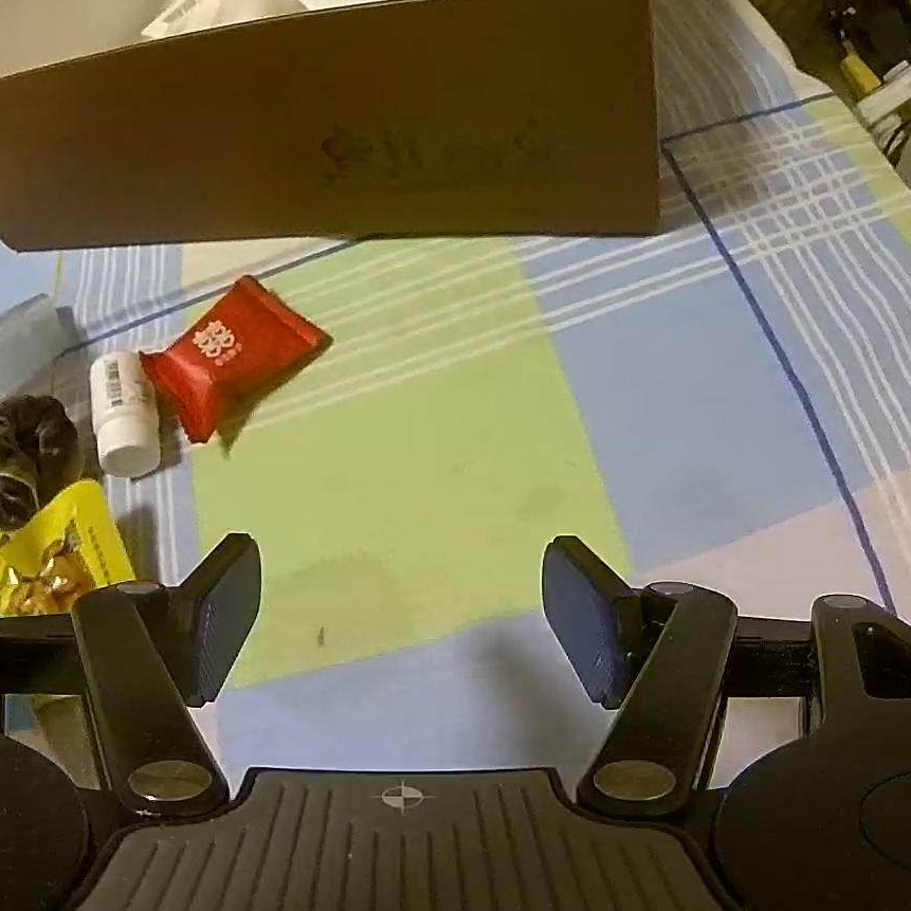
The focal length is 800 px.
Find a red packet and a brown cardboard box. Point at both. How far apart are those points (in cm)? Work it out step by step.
Red packet: pixel (247, 340), depth ~ 30.7 cm
Brown cardboard box: pixel (382, 110), depth ~ 26.6 cm
Offset across the image ~ 9.5 cm
Depth offset = 30.7 - 26.6 = 4.1 cm
Distance = sqrt(offset across the image**2 + depth offset**2) = sqrt(9.5**2 + 4.1**2) = 10.3 cm
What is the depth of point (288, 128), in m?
0.282
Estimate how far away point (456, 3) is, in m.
0.218
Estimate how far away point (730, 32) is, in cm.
34.4
